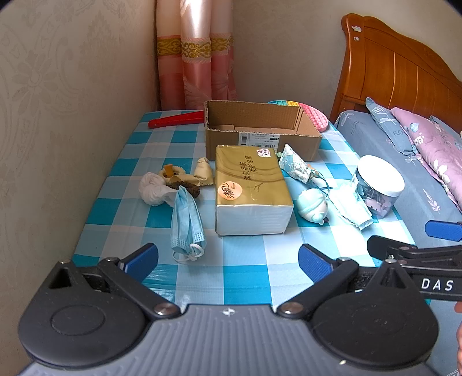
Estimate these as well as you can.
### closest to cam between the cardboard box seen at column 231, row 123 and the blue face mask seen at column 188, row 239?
the blue face mask

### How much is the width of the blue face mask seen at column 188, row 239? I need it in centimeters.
Roughly 3.6 cm.

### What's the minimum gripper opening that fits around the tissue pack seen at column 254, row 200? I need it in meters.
Just about 0.093 m.

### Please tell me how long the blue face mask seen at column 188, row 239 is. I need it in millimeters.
I'd guess 92 mm.

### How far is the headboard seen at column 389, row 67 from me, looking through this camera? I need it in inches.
Roughly 33.5 in from the viewpoint.

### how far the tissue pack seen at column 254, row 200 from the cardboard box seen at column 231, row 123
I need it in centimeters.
Estimated: 29.2 cm.

